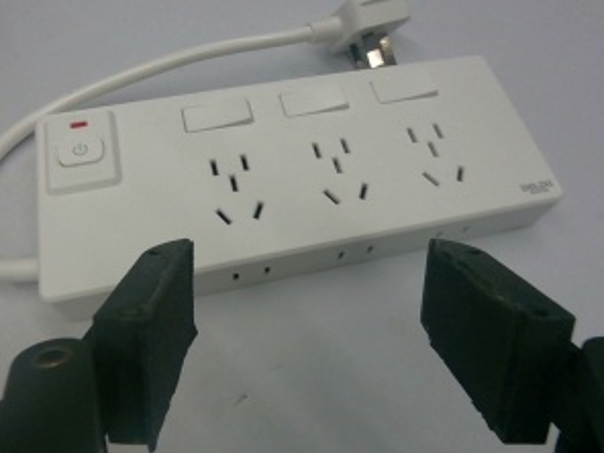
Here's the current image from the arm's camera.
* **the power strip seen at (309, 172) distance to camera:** 18.3 centimetres
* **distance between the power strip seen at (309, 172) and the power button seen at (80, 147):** 9.4 centimetres
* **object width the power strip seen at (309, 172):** 8.9 centimetres
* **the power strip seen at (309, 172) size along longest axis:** 21.0 centimetres
